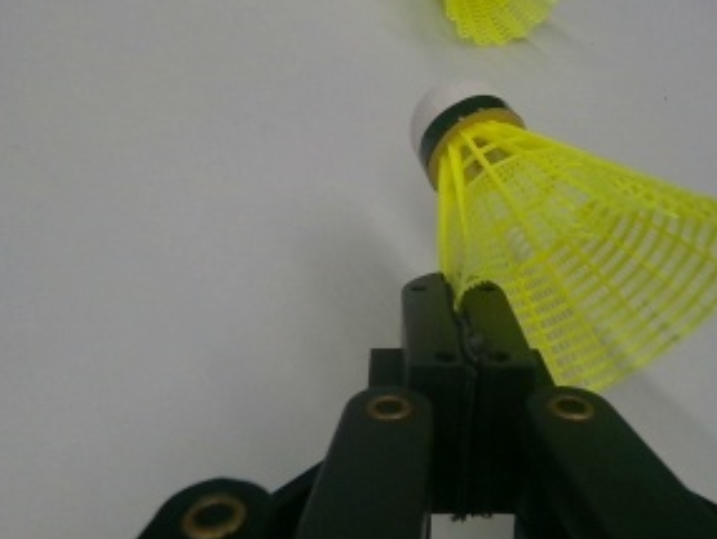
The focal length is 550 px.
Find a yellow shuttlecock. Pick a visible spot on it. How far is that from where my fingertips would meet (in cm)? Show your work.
Where the fingertips would meet: at (445, 314), depth: about 11.2 cm
Yellow shuttlecock: at (495, 11), depth: about 26.7 cm
Forward = object depth - fingertip depth = 26.7 - 11.2 = 15.5 cm
Right of the fingertips: about 3.7 cm
Down from the fingertips: about -14.0 cm
Straight-line distance = sqrt(forward^2 + right^2 + down^2) = sqrt(15.5^2 + 3.7^2 + (-14.0)^2) = 21.2 cm
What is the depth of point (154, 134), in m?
0.19
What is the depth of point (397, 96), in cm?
22.5
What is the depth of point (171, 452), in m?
0.13
